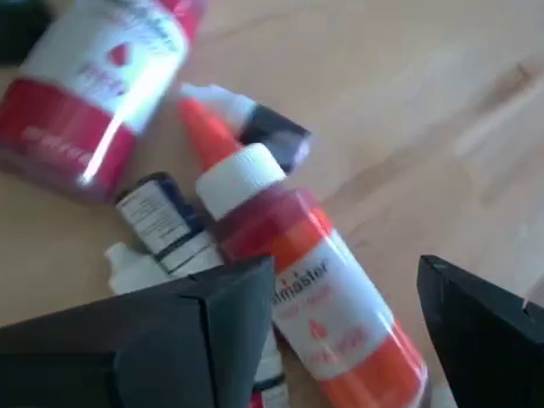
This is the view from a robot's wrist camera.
<question>Compute the depth difference, point (541,170) minus point (179,116).
a) 22 mm b) 35 mm c) 54 mm d) 14 mm</question>
<answer>c</answer>
<question>Does the orange-capped bottle at (308,274) lie farther from the camera than point (443,156)?
a) Yes b) No</question>
<answer>b</answer>
<question>Is it the case that point (321,260) is closer to the camera than point (211,371)?
a) No b) Yes</question>
<answer>a</answer>
<question>I want to know how far point (127,90) is from the camera.
a) 110 mm b) 180 mm c) 481 mm d) 294 mm</question>
<answer>a</answer>
<question>I need the actual distance from point (211,371) to point (541,170), not the on-screen one.
a) 398 mm b) 731 mm c) 217 mm d) 1340 mm</question>
<answer>c</answer>
<question>Straight-line distance, point (179,116) to the orange-capped bottle at (308,274)?
a) 19 mm b) 76 mm c) 38 mm d) 9 mm</question>
<answer>b</answer>
